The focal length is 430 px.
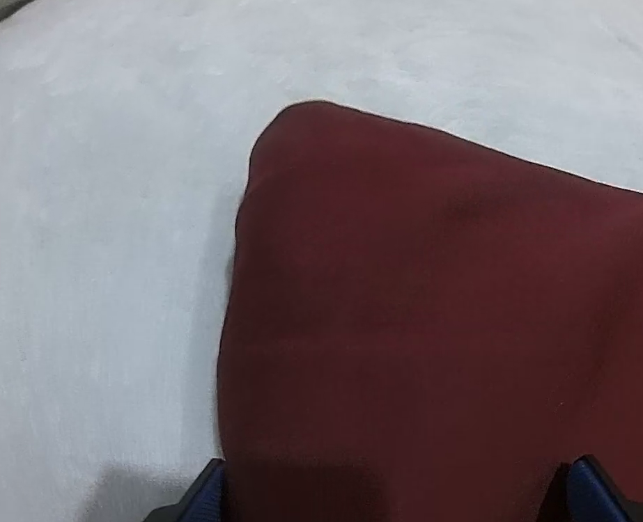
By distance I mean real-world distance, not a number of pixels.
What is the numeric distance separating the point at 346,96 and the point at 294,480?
0.224 m

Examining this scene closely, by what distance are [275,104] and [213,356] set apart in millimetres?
157

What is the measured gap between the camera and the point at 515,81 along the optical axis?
0.286m

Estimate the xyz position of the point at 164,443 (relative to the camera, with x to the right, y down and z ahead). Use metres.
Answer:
(-0.063, 0.066, 0.146)

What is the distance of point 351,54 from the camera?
0.931 ft

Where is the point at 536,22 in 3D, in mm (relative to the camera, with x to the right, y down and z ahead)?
(203, -262, 355)

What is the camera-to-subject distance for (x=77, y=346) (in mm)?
165

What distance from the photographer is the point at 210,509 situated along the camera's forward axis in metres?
0.095

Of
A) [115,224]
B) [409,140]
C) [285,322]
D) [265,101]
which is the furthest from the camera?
[265,101]

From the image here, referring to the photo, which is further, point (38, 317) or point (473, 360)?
point (38, 317)

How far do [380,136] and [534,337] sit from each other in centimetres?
9.3

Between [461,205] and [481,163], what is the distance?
26 mm

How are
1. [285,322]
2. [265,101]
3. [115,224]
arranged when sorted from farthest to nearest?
[265,101] → [115,224] → [285,322]

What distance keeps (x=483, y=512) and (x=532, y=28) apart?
16.90 inches

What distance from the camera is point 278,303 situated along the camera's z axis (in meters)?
0.130

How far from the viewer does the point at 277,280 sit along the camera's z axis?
134 mm

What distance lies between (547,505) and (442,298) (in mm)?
69

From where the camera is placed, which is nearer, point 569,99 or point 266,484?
point 266,484

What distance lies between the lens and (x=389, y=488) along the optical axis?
97 mm

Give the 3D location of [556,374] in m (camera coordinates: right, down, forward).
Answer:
(0.070, 0.033, 0.112)

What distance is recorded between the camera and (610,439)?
0.103 m

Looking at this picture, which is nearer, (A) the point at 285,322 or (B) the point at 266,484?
(B) the point at 266,484

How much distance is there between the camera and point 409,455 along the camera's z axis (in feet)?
0.334
